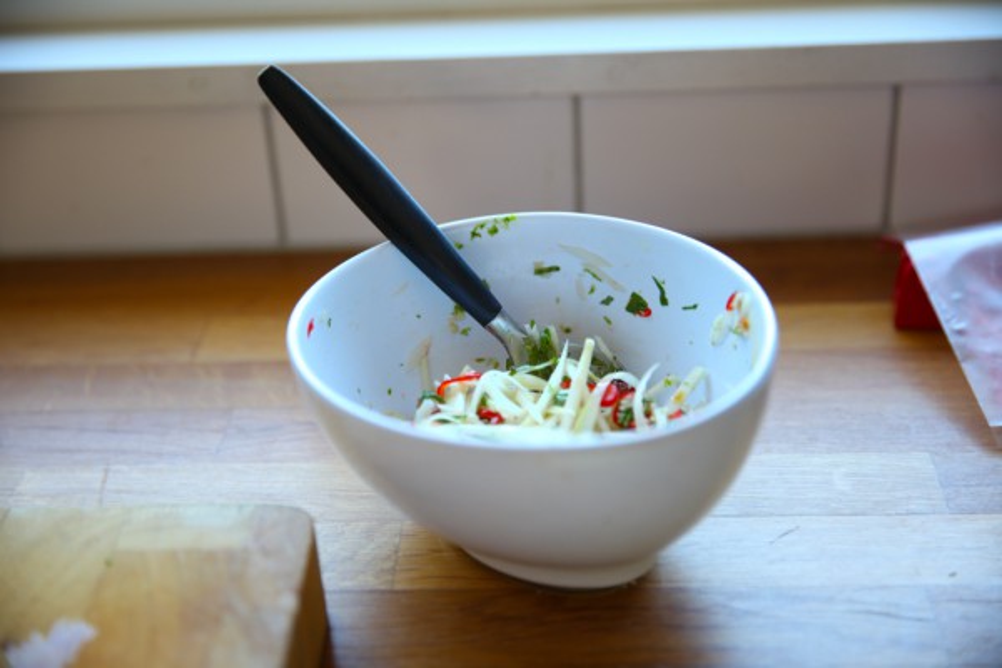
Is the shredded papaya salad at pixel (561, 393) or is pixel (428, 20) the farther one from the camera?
pixel (428, 20)
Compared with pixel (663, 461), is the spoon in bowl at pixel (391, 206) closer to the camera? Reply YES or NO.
NO
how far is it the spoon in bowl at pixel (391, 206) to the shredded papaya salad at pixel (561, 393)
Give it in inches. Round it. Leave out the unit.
3
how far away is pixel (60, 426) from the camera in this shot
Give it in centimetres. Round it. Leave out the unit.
72
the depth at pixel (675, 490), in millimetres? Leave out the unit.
567
